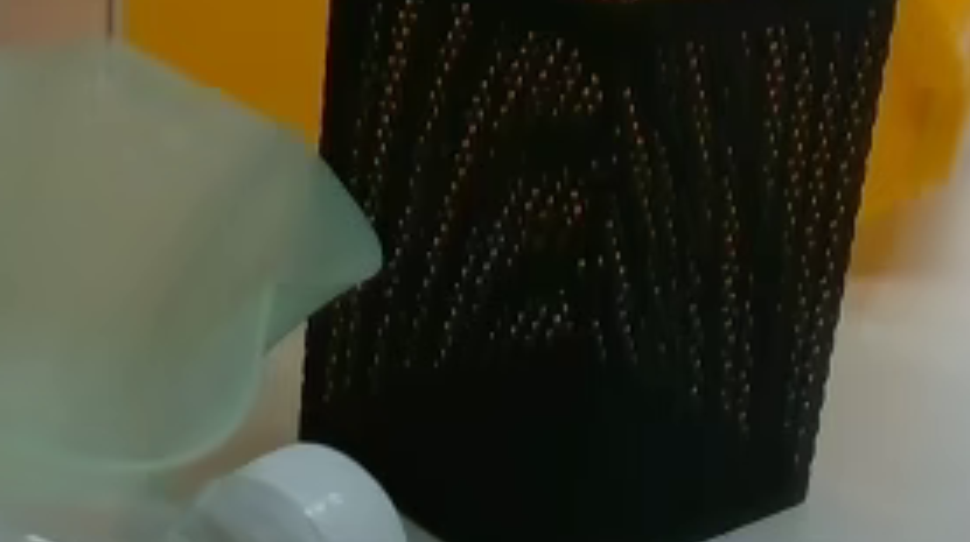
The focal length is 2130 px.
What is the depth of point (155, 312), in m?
0.421
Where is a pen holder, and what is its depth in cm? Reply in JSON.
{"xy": [600, 78], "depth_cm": 33.0}
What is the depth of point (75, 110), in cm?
44.9
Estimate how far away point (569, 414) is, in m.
0.357
